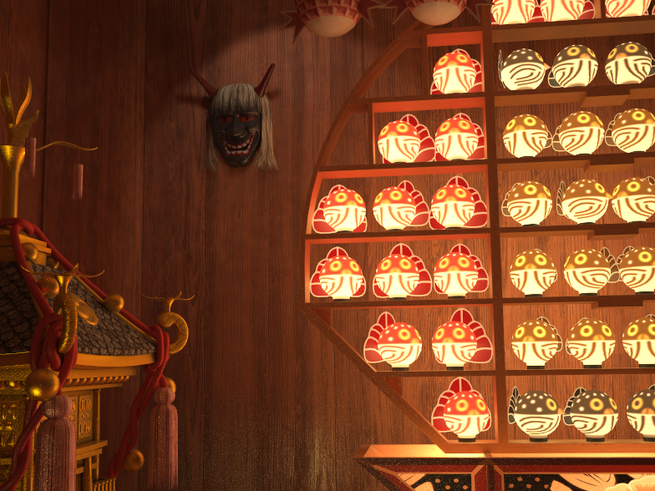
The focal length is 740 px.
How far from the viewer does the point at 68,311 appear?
47.3 inches

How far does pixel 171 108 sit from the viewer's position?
3176 millimetres

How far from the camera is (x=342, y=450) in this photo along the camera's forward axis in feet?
9.40

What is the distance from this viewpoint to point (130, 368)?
1.65m

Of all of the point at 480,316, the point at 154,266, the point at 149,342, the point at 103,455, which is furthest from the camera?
the point at 154,266

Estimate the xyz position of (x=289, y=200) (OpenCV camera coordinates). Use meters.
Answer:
(-0.16, -0.18, 3.05)

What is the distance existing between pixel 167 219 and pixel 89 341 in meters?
1.76

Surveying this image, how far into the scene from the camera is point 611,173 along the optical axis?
2.89 metres

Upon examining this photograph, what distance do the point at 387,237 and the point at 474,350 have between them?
446mm

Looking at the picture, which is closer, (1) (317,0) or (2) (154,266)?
(1) (317,0)

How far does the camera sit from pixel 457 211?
91.0 inches

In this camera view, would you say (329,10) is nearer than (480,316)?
Yes

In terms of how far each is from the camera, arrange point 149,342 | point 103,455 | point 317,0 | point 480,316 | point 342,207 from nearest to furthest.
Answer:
point 149,342, point 317,0, point 342,207, point 103,455, point 480,316

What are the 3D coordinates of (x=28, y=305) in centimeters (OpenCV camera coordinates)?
(-54, 11, 134)

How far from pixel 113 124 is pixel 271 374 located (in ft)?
3.77

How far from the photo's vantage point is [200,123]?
315cm

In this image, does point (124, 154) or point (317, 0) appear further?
point (124, 154)

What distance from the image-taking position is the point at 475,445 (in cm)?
220

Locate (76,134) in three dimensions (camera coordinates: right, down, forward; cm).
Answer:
(-86, -38, 256)

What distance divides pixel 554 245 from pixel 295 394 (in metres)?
1.18

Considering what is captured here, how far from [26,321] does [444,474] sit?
1270 mm

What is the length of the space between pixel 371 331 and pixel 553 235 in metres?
0.66

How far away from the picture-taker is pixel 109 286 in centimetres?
277
